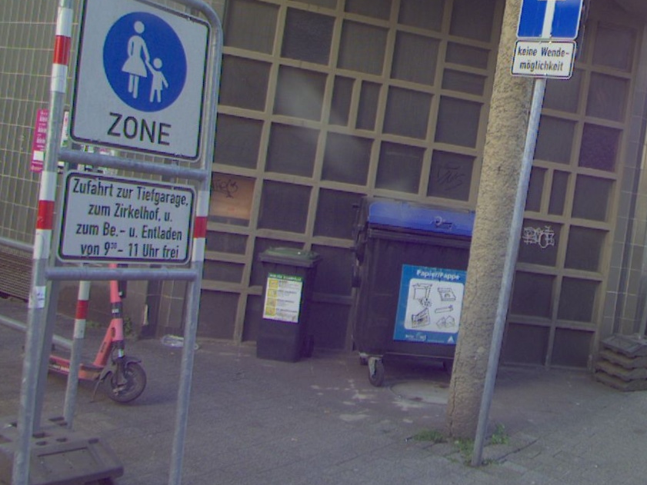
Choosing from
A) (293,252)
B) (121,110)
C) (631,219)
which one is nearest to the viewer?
(121,110)

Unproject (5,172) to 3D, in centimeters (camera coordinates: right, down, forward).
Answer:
(-313, -69, 851)

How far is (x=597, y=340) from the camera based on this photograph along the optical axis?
739cm

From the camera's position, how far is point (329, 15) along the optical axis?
6980mm

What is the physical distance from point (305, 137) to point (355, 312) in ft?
5.31

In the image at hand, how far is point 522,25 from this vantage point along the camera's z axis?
179 inches

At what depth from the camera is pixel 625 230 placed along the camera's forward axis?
7.31 m

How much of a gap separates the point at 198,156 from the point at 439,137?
4193 millimetres

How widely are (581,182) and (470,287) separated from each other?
80.3 inches

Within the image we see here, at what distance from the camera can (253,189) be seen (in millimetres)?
7044

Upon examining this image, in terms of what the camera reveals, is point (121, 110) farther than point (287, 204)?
No

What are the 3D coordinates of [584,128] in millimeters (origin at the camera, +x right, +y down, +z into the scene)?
(2585, -1089, 7224)

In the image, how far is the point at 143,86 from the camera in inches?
123

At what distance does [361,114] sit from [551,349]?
2921 millimetres

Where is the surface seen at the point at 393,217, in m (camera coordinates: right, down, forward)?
(0.57, -0.19, 6.08)

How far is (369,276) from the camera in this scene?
6.36 m

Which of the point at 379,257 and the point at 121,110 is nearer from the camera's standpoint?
the point at 121,110

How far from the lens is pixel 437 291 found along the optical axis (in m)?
6.12

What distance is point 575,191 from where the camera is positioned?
23.9 ft

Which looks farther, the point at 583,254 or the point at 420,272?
the point at 583,254

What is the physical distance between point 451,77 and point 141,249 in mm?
4640

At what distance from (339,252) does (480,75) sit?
6.89ft

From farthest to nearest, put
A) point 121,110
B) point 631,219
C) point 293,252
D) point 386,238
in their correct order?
point 631,219 → point 293,252 → point 386,238 → point 121,110
